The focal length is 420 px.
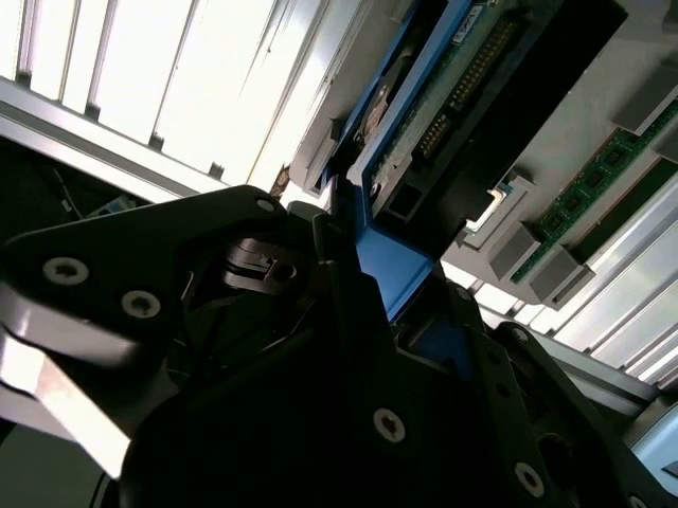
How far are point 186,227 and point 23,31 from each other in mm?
230

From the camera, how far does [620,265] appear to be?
29.6cm

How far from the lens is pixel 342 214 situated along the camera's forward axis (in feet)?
0.444

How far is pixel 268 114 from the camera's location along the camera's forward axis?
250 mm

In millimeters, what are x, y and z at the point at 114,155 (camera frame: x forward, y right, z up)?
(265, -142, 62)

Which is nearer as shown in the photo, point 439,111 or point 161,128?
point 439,111

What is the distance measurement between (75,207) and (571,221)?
4.263 feet

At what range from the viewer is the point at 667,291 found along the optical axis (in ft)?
1.006

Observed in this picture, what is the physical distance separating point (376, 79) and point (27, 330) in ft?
0.648

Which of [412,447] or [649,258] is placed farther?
[649,258]

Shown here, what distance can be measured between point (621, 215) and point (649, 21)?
0.107m

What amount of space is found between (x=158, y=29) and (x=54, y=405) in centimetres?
22.4

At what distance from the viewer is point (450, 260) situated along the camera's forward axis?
286 mm

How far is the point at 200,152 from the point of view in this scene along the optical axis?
26.3 cm

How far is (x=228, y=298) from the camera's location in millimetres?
110

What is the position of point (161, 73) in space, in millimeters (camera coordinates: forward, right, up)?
(239, -101, 103)

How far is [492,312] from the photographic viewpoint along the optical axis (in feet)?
1.052

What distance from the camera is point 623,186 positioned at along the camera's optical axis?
25.9 centimetres

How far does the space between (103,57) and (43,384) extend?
0.757 ft

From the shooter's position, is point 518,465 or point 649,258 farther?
point 649,258

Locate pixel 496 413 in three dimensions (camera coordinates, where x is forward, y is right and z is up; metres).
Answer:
(0.078, 0.030, -0.030)

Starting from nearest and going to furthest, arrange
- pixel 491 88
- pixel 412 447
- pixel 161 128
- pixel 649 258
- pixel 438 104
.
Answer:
pixel 412 447 → pixel 491 88 → pixel 438 104 → pixel 161 128 → pixel 649 258

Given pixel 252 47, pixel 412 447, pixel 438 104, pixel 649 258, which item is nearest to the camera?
pixel 412 447
